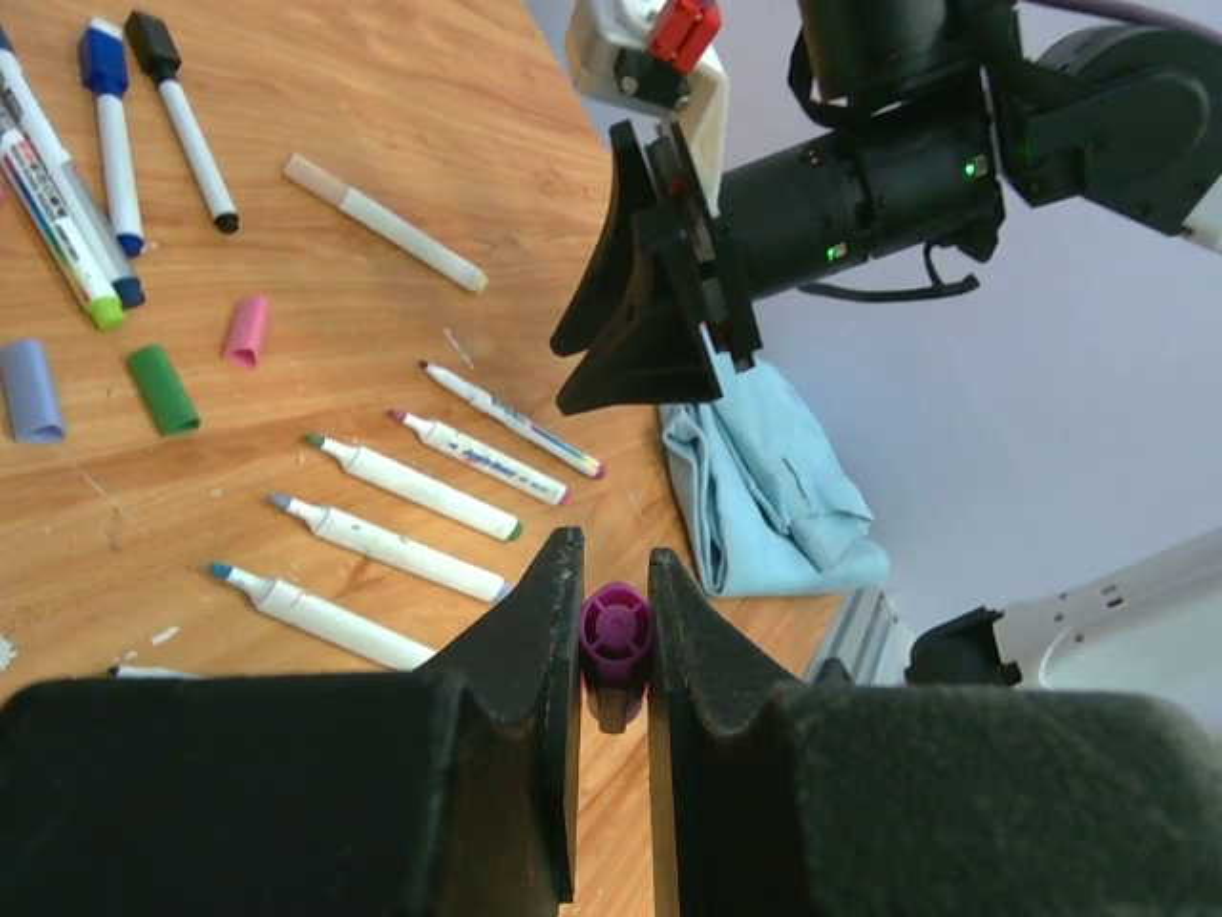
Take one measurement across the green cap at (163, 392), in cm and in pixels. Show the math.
Actual size ≈ 3.2 cm
Opposite edges: (141, 348), (183, 432)
Size in the image = √((183 − 141)² + (432 − 348)²) = 94 px
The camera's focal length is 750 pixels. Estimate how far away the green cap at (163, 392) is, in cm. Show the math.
Depth = focal length × actual size ÷ size in the image = 750 × 3.2 ÷ 94 = 25.5 cm
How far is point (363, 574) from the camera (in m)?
0.292
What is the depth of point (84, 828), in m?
0.031
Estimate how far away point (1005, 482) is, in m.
0.711
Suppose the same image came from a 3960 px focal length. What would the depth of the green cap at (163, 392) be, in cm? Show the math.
Depth = focal length × actual size ÷ size in the image = 3960 × 3.2 ÷ 94 = 134.8 cm
